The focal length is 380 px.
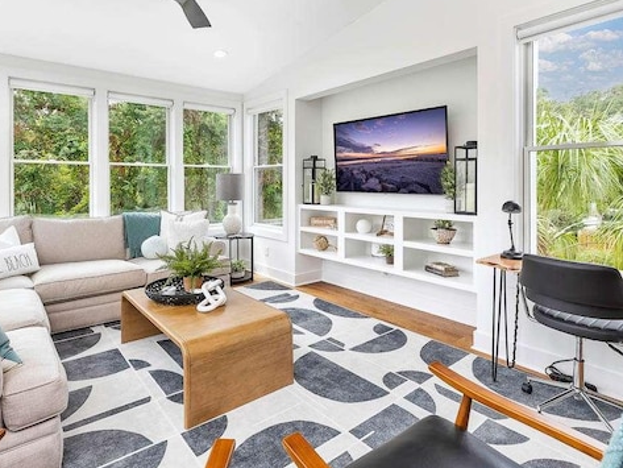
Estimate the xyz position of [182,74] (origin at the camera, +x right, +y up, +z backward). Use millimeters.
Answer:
(-1591, 1967, -4659)

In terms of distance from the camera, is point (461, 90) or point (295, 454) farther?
point (461, 90)

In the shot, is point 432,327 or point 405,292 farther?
point 405,292

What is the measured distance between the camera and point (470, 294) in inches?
138

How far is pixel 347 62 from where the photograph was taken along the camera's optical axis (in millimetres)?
3958

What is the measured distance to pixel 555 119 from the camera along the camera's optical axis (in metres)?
2.62

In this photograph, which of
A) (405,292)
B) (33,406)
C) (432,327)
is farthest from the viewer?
(405,292)

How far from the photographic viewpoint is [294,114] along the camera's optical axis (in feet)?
15.3

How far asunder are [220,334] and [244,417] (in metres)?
0.46

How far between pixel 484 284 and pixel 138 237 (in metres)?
3.42

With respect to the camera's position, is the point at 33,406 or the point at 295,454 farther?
the point at 33,406

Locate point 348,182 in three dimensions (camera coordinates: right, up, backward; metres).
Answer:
(0.43, 0.60, -4.46)

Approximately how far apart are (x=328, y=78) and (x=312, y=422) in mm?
3443

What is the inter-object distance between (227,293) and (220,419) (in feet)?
3.13

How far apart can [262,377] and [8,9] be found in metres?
3.56

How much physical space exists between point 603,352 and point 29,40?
5284mm

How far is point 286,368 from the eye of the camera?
7.79ft

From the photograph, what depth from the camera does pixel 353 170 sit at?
438 cm

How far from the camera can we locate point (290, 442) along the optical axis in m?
1.04

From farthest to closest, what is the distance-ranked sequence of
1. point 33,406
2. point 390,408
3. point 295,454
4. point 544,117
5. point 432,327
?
point 432,327, point 544,117, point 390,408, point 33,406, point 295,454

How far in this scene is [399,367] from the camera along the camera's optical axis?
2.65 metres

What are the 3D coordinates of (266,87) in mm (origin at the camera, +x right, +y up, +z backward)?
(-604, 1975, -5117)

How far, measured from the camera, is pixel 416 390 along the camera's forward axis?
2.35 m
